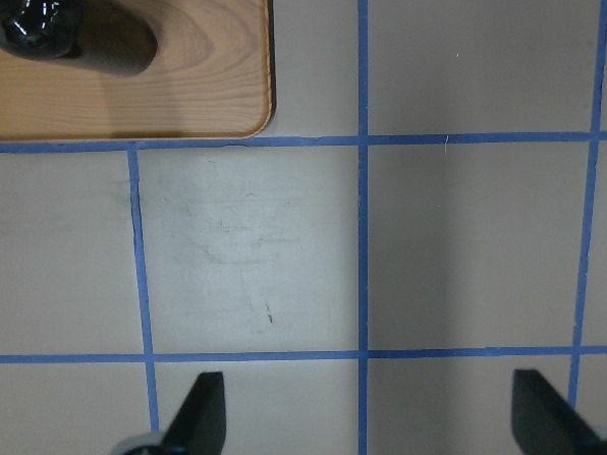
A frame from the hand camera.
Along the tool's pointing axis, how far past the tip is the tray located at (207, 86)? 0.337 meters
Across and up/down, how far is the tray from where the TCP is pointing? left 0.138 meters, up 0.149 meters
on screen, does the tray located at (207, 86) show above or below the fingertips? above
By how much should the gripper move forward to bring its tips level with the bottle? 0.170 meters
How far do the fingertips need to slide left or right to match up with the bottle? left 0.194 meters
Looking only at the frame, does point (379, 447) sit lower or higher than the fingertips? lower
